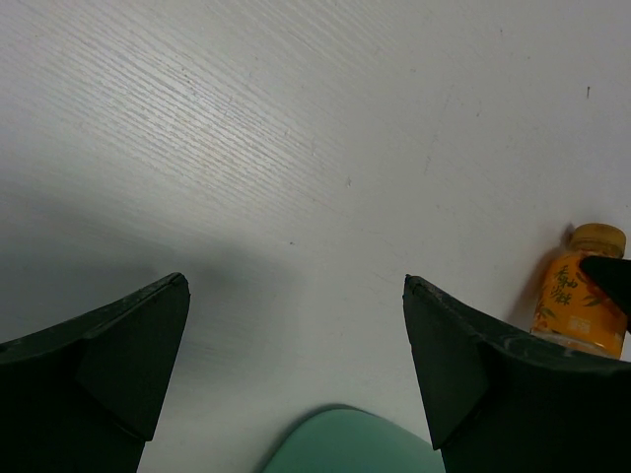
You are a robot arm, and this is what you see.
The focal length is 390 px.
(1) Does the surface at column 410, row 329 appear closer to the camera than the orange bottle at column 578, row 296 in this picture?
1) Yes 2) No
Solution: 1)
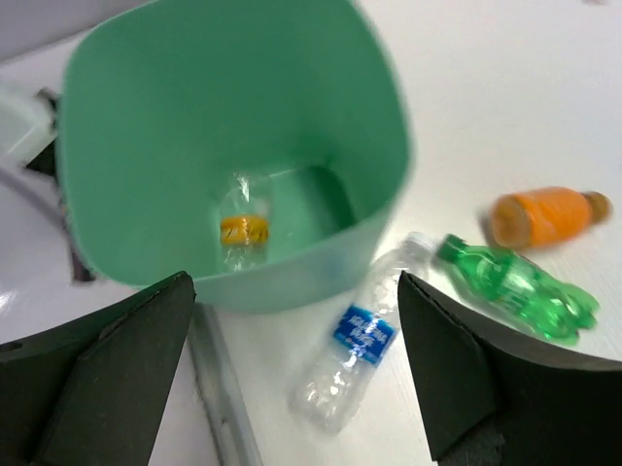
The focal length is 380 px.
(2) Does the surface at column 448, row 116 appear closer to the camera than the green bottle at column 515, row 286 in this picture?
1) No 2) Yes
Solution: 1)
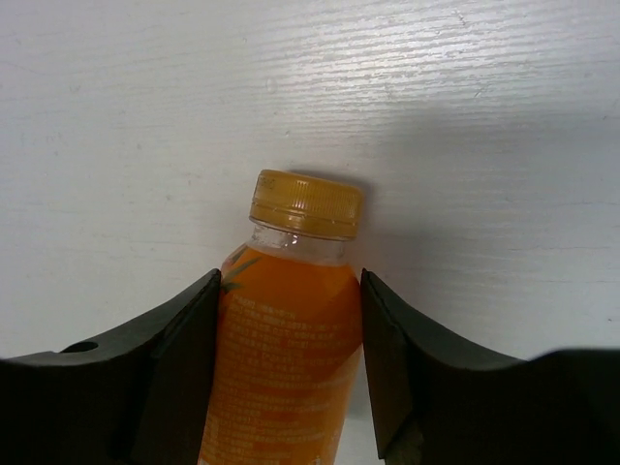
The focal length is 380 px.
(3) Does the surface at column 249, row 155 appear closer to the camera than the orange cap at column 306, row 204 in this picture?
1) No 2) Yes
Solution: 1)
